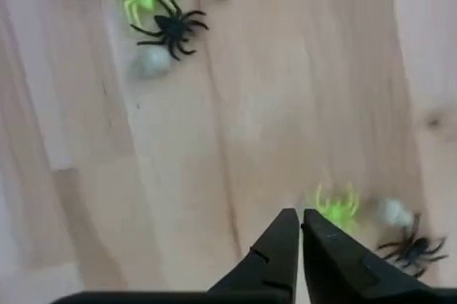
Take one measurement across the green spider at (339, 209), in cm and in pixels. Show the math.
True span ≈ 2.0 cm
Edges: (316, 209), (357, 209)
Span in the image = 357 − 316 = 41 px
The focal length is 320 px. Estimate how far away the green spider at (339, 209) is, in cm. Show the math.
Distance from the camera = focal length × true span ÷ span in the image = 320 × 2.0 ÷ 41 = 15.6 cm
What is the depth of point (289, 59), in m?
0.148
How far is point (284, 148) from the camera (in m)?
0.152
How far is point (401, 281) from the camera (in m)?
0.062
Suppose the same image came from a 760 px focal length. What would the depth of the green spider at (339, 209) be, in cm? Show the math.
Distance from the camera = focal length × true span ÷ span in the image = 760 × 2.0 ÷ 41 = 37.1 cm
